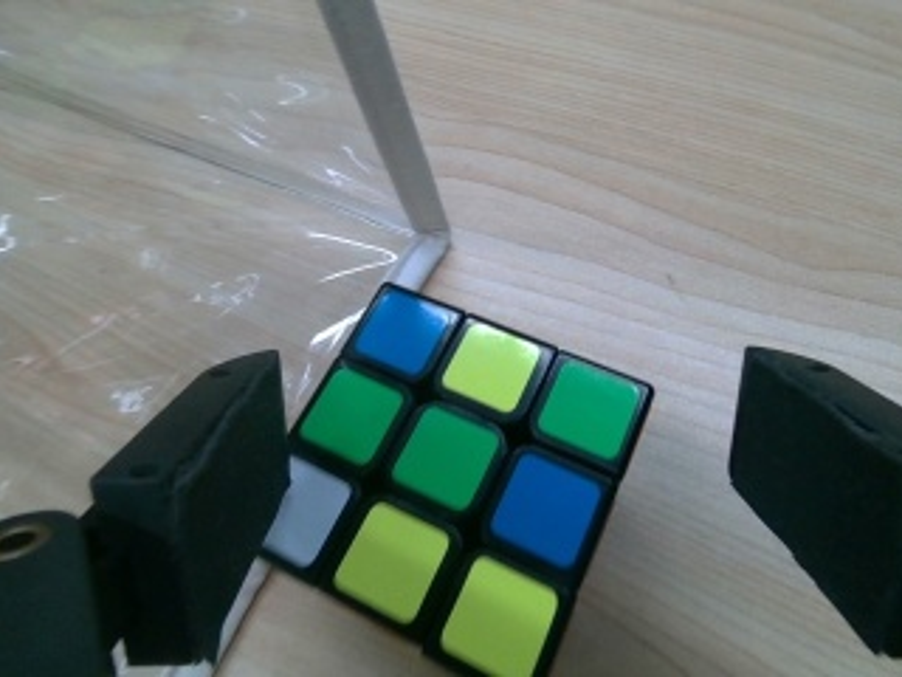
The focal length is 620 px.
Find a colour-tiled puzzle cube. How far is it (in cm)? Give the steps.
Position in the image: (458, 458)
Endpoints: (298, 423), (596, 543)
Size in the image = √((596 − 298)² + (543 − 423)²) = 321 px
Physical size ≈ 5.9 cm
Depth = focal length × physical size / size in the image = 620 × 5.9 / 321 = 11.4 cm
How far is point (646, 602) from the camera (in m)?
0.149
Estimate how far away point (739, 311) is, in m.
0.181
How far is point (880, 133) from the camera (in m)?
0.206
